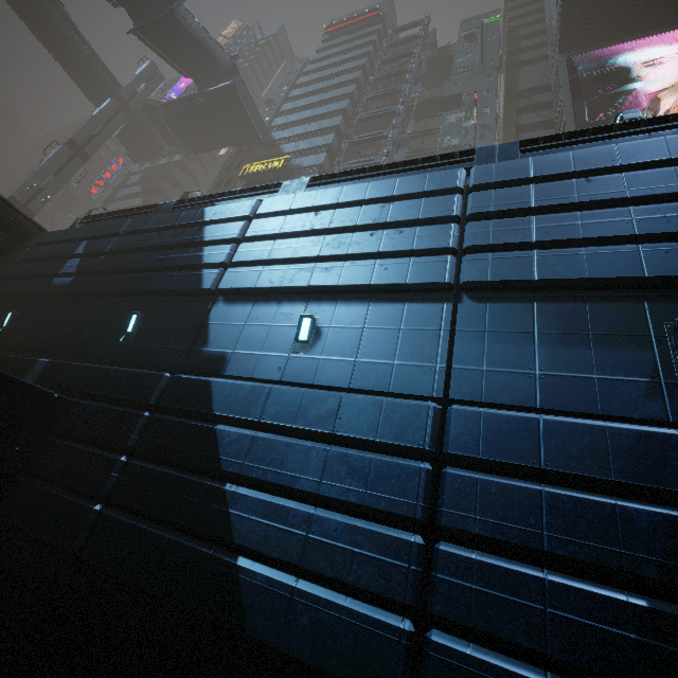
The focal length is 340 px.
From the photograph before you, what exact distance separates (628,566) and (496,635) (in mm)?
1630

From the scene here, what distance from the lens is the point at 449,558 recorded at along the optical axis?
4246mm

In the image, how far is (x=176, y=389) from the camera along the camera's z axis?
7371 mm

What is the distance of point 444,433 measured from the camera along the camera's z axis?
17.9 ft

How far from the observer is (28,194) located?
32.0 m

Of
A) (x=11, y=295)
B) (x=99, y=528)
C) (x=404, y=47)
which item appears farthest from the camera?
(x=404, y=47)

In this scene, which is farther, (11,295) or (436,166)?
(11,295)

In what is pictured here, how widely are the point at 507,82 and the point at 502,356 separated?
41.8 meters

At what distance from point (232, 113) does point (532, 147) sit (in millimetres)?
37297

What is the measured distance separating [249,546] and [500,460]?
3.89 metres

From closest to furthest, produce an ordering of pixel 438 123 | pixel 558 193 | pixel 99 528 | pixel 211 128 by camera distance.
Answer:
pixel 99 528, pixel 558 193, pixel 438 123, pixel 211 128

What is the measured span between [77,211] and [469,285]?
245ft

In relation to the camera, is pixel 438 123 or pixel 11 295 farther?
pixel 438 123

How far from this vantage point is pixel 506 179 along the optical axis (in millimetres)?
7391

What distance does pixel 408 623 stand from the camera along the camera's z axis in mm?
4098

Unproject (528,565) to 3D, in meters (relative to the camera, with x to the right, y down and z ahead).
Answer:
(2.25, 2.69, 4.04)

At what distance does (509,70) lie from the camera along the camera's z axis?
36.8m

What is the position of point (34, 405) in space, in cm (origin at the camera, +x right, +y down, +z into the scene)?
(-704, 153, 783)

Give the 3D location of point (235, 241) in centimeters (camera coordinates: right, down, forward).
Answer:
(-299, -284, 981)

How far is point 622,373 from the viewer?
4.88 meters

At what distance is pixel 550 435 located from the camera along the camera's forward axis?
15.0 feet

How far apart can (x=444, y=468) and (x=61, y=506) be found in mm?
7386

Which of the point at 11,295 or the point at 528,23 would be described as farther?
the point at 528,23
